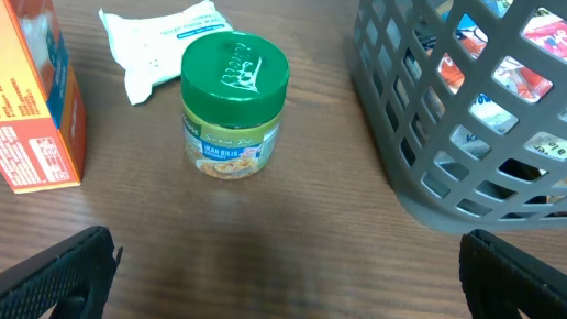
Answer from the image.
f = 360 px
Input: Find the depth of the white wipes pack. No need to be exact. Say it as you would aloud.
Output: twenty-nine centimetres
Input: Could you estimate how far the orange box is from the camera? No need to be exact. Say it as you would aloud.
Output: sixteen centimetres
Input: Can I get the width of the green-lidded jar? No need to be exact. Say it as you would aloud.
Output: six centimetres
